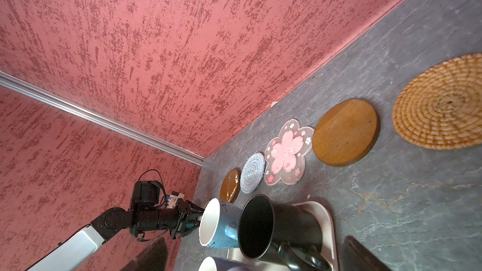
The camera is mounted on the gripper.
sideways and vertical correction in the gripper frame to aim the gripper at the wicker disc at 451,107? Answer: Right by 21.9 cm and up by 3.7 cm
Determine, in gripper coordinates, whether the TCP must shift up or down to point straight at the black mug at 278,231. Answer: Down
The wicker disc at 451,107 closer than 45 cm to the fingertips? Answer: Yes
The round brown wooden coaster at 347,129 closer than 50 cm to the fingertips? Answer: Yes
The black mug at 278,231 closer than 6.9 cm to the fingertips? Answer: No
